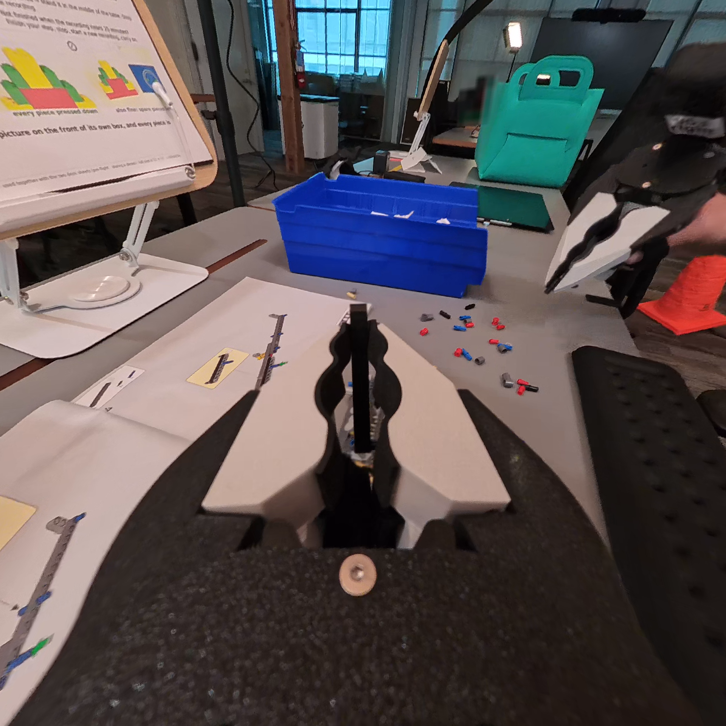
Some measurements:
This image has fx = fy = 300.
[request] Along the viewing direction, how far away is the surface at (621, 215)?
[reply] approx. 294 millimetres
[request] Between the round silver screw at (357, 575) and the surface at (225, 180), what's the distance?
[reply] approx. 4512 millimetres
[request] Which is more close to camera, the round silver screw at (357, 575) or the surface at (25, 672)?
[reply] the round silver screw at (357, 575)
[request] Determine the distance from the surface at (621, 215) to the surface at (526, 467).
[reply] approx. 348 millimetres
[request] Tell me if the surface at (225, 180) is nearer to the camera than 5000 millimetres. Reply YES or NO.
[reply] YES
